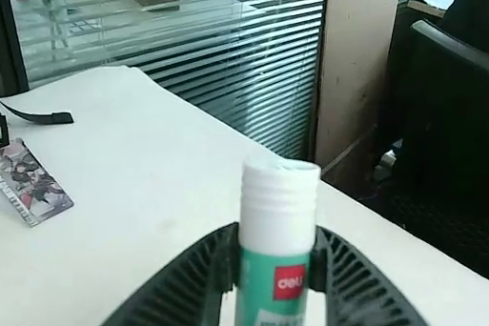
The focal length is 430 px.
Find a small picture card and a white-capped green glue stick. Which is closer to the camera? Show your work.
Small picture card: pixel (23, 182), depth ≈ 44.8 cm
White-capped green glue stick: pixel (275, 201), depth ≈ 12.6 cm
Compare the depths: 12.6 < 44.8
Answer: white-capped green glue stick
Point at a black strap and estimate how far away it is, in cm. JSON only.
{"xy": [38, 116], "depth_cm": 55.2}
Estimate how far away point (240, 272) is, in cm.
13.1
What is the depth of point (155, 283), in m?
0.104
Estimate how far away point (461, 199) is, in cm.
74.0
